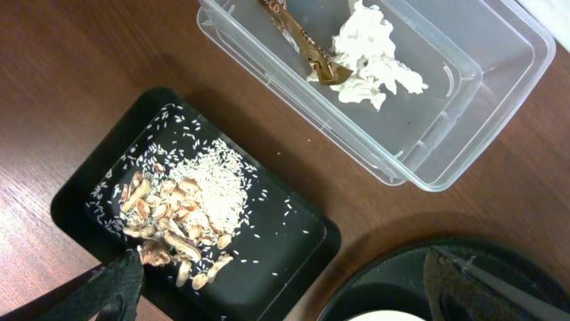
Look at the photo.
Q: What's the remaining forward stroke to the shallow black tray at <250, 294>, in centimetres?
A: ~16.8 centimetres
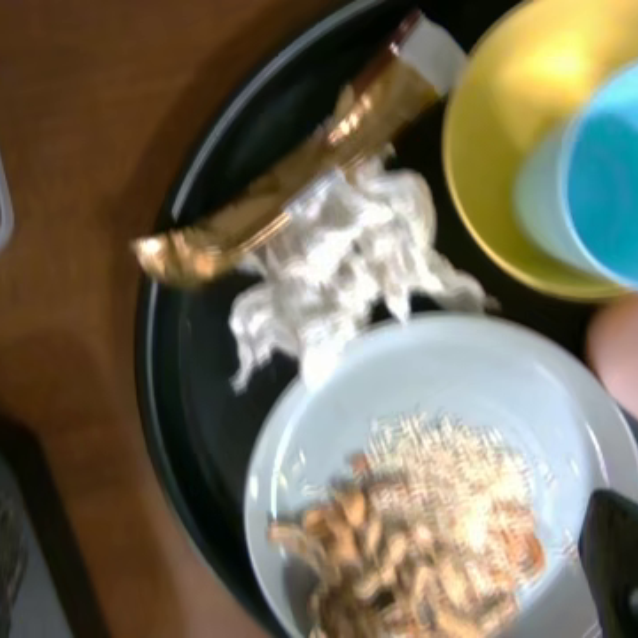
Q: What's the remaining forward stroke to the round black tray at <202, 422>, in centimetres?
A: ~16.4 centimetres
